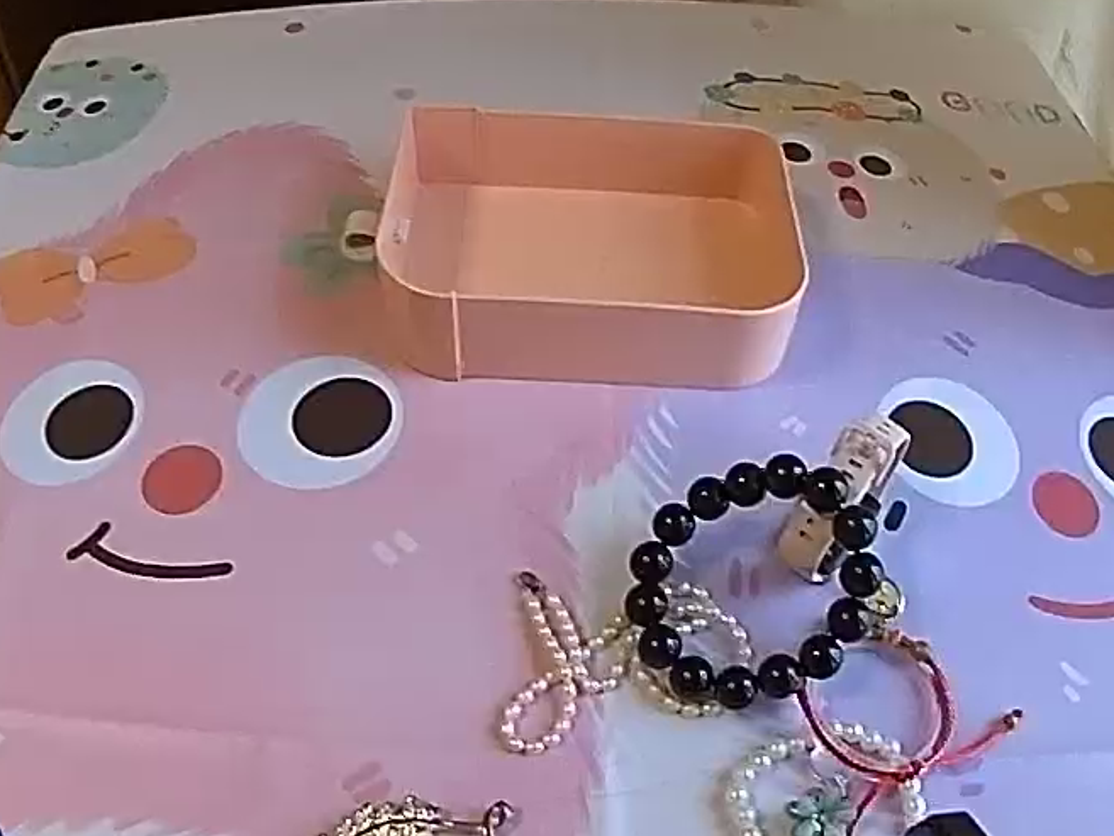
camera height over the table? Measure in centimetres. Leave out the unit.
33.6
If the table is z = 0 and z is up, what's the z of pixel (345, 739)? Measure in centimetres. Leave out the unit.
0.0
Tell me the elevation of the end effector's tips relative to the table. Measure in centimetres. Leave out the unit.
20.8
